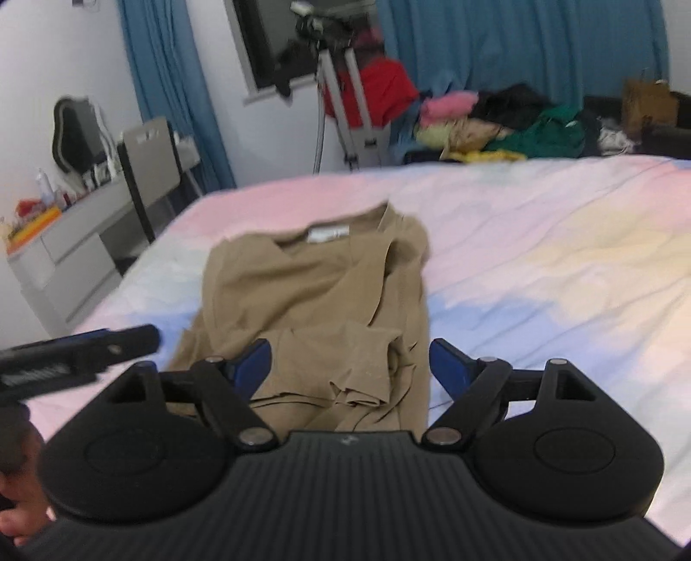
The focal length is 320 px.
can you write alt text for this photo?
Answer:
a black gripper faces a crumpled piece of clothing on a bed, with a desk, curtains and a pile of clothes behind it.
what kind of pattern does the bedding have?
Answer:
soft, blurry patches of pastel colour
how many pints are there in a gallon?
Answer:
eight pints
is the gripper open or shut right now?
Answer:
it's open
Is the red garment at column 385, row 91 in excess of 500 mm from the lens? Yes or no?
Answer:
yes
